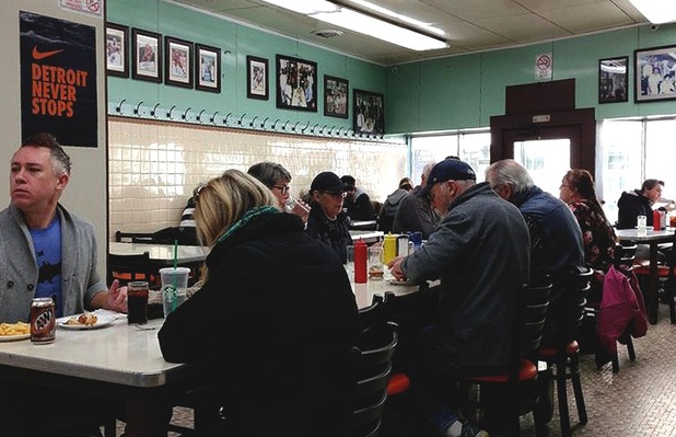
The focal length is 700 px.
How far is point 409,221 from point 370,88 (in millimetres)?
5426

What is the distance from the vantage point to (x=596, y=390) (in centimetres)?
488

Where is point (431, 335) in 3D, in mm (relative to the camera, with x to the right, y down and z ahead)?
(464, 580, 3485)

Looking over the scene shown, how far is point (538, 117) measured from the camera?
9884mm

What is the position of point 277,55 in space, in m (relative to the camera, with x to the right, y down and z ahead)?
(-0.79, -2.12, 9.08)

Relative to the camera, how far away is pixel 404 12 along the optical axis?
8227 millimetres

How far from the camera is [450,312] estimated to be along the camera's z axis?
3.30 metres

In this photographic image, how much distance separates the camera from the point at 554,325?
12.9 ft

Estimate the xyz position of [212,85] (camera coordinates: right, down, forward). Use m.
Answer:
(-1.46, -1.55, 8.16)

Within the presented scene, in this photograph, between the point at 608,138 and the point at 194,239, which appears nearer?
the point at 194,239

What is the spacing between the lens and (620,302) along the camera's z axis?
188 inches

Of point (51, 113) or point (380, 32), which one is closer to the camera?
point (51, 113)

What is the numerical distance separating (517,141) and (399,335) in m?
7.12

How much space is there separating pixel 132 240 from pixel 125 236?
0.10 m

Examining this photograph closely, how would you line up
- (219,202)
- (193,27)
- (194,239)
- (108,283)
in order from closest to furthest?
(219,202) → (108,283) → (194,239) → (193,27)

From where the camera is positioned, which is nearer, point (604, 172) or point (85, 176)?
point (85, 176)

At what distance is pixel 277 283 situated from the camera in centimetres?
198

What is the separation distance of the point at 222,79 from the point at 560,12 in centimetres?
409

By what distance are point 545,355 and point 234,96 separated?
562 centimetres

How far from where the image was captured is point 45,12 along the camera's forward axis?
349 centimetres

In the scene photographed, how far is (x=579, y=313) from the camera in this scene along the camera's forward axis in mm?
3875

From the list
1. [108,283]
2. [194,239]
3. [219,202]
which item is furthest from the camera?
[194,239]

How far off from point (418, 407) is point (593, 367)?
2.59 m
